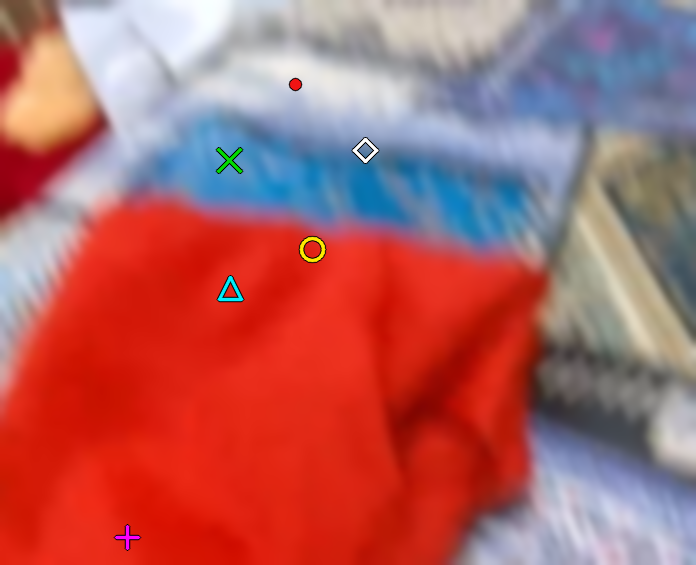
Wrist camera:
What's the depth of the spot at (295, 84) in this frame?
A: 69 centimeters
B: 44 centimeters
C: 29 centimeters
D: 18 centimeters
B
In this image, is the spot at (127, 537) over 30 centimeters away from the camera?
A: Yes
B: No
B
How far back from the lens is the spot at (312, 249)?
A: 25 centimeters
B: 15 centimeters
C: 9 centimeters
A
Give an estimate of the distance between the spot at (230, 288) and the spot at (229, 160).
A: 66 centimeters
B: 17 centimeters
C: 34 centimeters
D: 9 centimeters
B
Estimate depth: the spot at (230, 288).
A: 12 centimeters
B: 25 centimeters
B
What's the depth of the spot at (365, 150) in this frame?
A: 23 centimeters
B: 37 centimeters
B
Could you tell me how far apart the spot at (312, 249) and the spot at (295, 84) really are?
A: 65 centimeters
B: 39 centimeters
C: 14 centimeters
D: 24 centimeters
D
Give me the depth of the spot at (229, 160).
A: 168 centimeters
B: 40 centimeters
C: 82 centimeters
B
